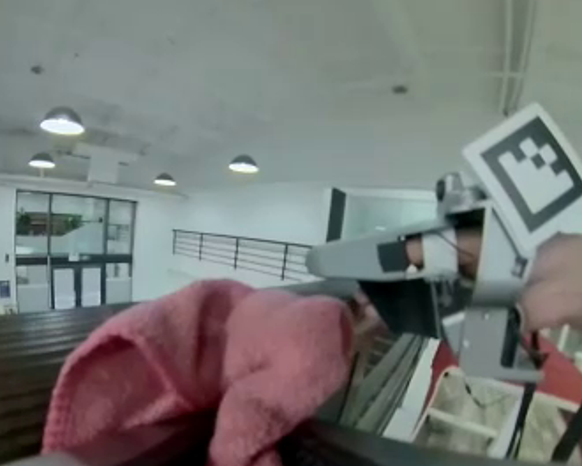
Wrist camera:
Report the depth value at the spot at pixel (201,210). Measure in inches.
291.3 in.
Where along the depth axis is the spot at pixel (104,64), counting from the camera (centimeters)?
314.1 cm.
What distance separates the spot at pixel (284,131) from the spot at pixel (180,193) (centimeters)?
401.1 cm.
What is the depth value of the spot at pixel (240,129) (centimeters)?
584.8 cm.
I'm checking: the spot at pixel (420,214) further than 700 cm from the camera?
No.
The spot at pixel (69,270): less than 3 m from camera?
No.
